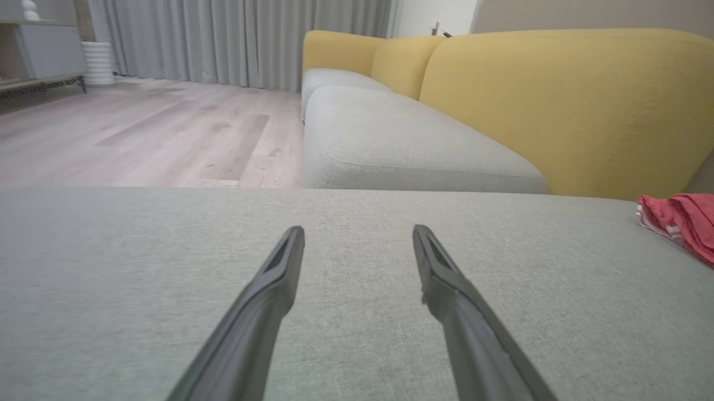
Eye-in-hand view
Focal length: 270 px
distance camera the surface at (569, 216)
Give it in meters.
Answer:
around 0.331 metres
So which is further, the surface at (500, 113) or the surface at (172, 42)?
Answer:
the surface at (172, 42)
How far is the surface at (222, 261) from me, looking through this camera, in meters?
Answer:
around 0.187 metres
